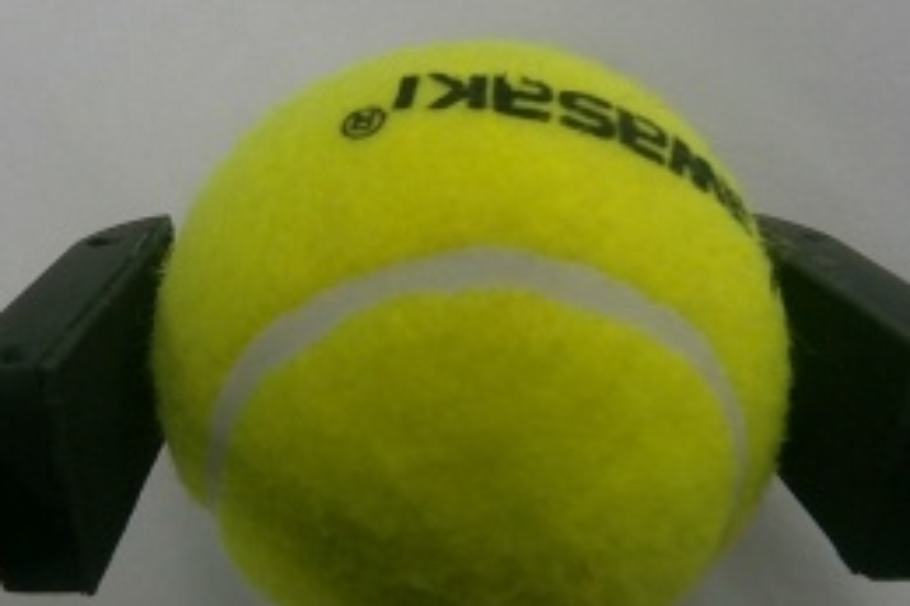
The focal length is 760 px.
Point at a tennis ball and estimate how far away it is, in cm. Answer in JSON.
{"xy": [470, 352], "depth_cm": 6.1}
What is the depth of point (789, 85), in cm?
12.1
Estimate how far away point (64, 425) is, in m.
0.068
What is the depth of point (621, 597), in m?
0.066
